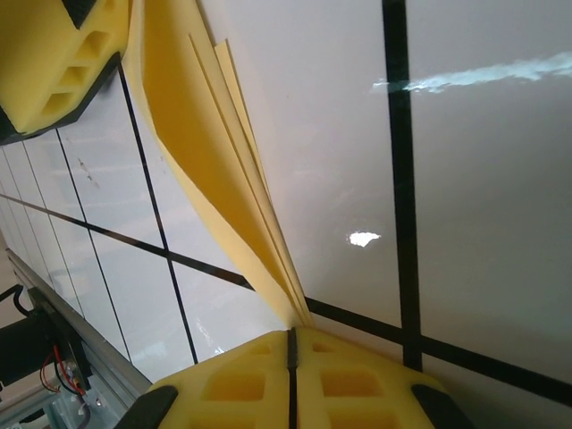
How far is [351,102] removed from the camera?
0.06 m

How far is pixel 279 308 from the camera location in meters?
0.10

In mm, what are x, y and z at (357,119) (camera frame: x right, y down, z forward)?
(13, -18, 64)

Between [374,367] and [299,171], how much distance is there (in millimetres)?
43

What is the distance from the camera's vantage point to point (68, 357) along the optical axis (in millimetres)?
380

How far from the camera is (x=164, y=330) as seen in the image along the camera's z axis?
0.560 ft

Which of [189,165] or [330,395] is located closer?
[330,395]

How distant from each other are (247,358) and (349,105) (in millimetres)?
55

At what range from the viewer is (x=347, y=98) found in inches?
2.51

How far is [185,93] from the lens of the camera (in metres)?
0.09

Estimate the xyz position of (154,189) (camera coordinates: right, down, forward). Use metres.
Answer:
(-0.049, -0.011, 0.130)

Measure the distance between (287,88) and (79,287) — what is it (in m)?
0.28

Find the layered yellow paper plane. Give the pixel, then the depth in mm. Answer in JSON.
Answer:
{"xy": [201, 171], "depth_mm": 97}

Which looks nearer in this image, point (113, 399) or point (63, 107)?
point (63, 107)

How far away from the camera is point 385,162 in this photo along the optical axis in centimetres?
6.2

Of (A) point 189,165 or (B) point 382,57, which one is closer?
(B) point 382,57

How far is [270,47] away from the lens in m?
0.07

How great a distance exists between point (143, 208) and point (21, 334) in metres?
0.37
